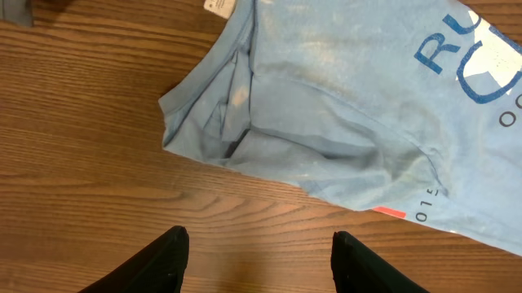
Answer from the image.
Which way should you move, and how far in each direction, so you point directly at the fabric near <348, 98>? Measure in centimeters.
Right: 8.2 centimeters, then up: 0.3 centimeters

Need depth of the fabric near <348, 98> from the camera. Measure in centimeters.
25.0 centimeters

